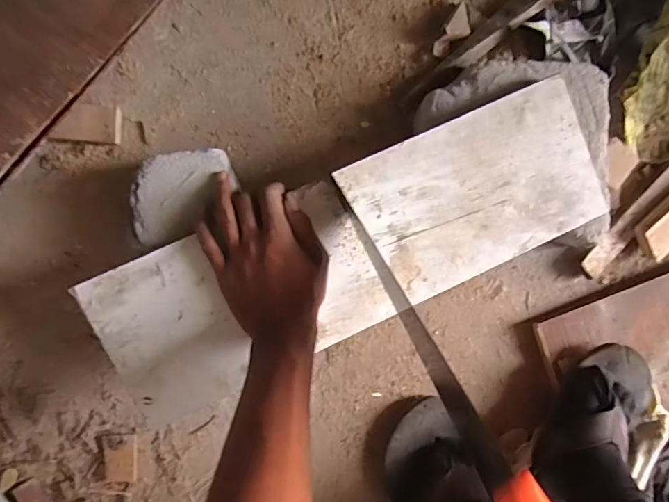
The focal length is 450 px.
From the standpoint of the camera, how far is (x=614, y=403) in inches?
19.37

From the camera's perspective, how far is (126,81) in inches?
18.63

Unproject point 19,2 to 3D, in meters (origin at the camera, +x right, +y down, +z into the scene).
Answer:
(-0.281, -0.222, 0.414)

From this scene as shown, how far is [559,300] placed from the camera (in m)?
0.549

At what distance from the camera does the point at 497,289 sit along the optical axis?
0.538 metres

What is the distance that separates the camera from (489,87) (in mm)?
452

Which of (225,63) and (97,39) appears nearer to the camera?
(97,39)

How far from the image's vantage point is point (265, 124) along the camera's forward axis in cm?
49.1

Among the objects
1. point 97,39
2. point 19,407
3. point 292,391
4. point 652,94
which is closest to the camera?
point 292,391

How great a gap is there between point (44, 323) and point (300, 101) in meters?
0.354

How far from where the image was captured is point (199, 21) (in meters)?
0.477

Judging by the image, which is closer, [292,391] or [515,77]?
[292,391]

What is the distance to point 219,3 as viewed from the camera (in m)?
0.478

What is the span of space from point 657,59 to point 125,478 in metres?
0.761

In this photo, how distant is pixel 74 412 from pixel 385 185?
1.329 feet

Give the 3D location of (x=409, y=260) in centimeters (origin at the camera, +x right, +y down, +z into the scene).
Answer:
(7.3, 0.9, 43.7)

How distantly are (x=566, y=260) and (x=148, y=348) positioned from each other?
1.544 ft

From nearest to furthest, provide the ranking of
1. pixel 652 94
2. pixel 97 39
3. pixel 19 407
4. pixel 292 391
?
pixel 292 391, pixel 97 39, pixel 19 407, pixel 652 94

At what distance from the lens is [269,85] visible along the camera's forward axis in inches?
19.23

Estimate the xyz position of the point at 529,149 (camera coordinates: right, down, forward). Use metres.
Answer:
(0.191, -0.099, 0.441)

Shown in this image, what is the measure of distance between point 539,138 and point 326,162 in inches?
8.71

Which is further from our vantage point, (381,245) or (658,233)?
(658,233)

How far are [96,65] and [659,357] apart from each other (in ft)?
2.286
